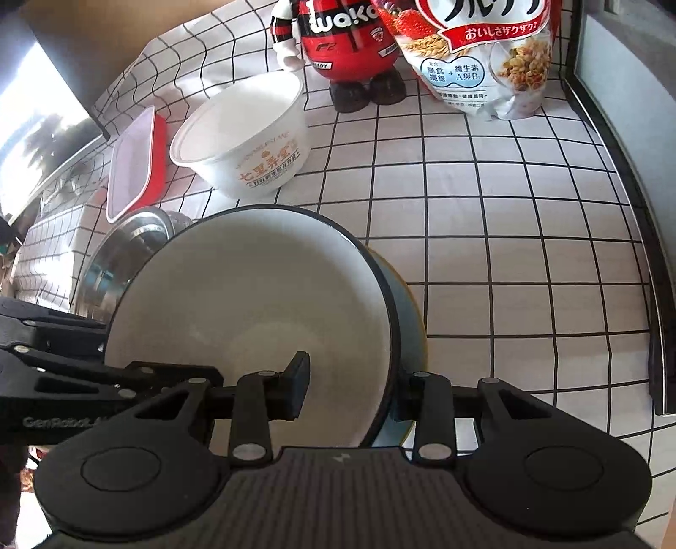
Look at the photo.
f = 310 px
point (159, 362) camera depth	138 mm
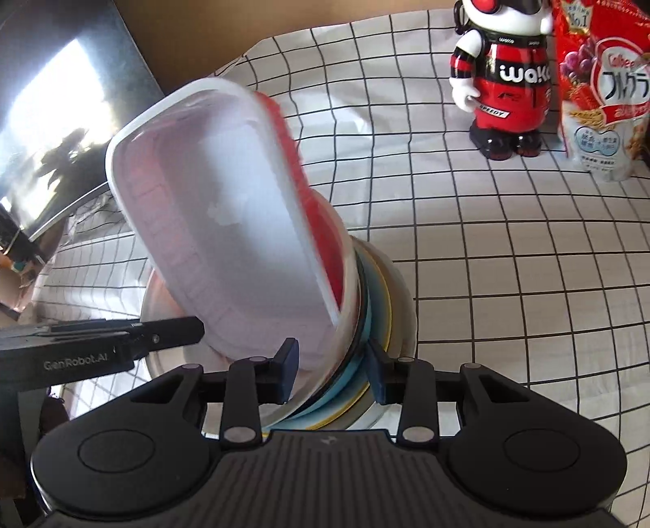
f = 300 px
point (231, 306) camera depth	181 mm
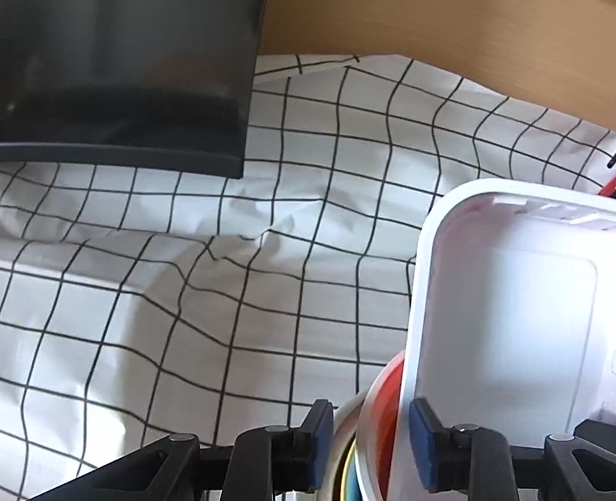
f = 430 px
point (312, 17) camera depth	346 mm
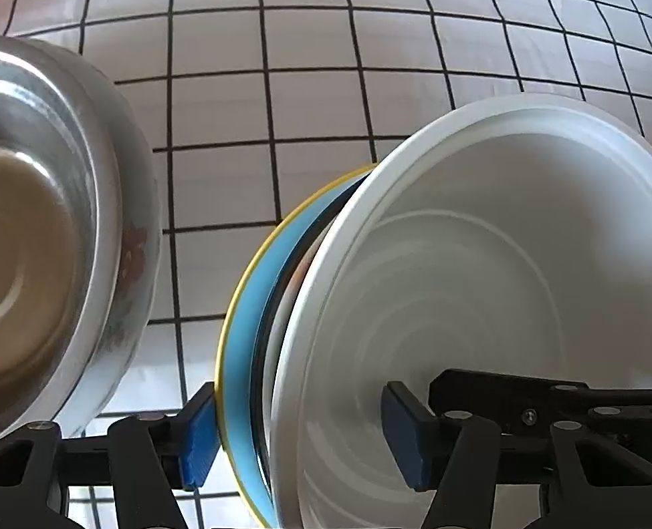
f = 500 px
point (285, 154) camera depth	228 mm
